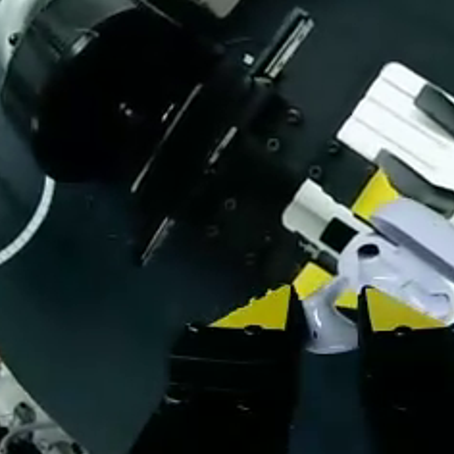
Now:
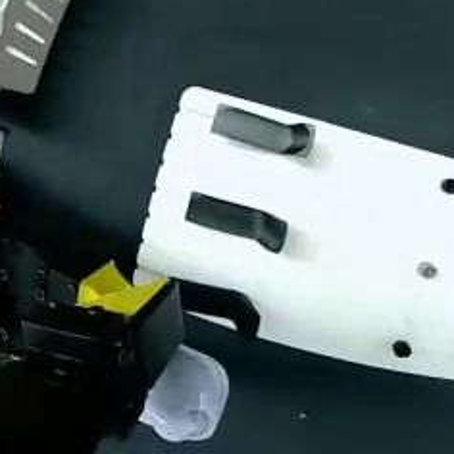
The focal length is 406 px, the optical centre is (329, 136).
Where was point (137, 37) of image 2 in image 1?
[348, 5]
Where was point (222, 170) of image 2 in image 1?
[407, 139]
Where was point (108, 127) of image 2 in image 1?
[301, 72]
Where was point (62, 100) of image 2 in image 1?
[250, 35]
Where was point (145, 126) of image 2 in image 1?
[339, 82]
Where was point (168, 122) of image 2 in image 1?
[365, 85]
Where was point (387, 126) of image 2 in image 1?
out of view
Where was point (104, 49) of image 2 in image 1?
[312, 4]
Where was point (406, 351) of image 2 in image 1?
out of view
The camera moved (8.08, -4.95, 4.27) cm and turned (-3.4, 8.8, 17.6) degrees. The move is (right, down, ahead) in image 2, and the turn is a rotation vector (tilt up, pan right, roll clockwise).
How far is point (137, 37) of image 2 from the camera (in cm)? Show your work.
In image 1: (348, 5)
Lens distortion: too large to triangulate
Depth ≈ 29.9 cm
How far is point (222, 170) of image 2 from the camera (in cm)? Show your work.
In image 1: (407, 139)
Lens distortion: small
Corrected for the turn = (407, 139) rotated by (3.4, -8.8, -17.6) degrees = (338, 101)
Disparity in x = 338 - 222 = 116 px
Pixels from centre = 338 - 329 = 9 px
Depth = (focal length × move right - pixels from centre × move ahead) / disparity = (406 × 8.08 - 9 × 4.27) / 116 = (3280.48 - 38.43) / 116 = 3242.05 / 116 = 27.9 cm
